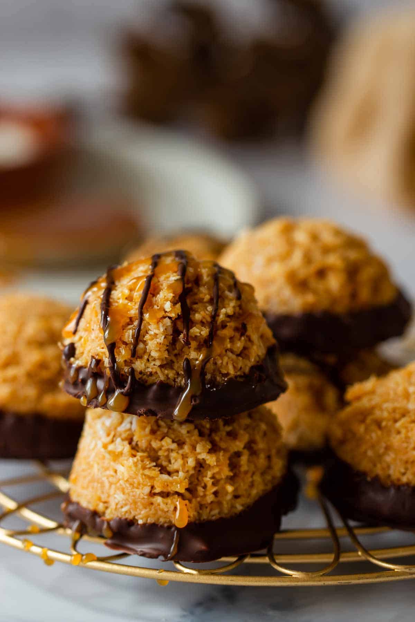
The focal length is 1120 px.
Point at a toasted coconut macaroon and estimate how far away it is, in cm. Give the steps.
Position in the image: (182, 484)
Endpoints: (70, 482), (295, 484)
Size in the image = sqrt((295 - 70)^2 + (484 - 482)^2) = 225 px
Actual size ≈ 5.1 cm
Depth = focal length * actual size / size in the image = 1120 * 5.1 / 225 = 25.4 cm
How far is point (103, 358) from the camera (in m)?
0.244
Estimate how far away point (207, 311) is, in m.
0.246
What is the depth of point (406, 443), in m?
0.258
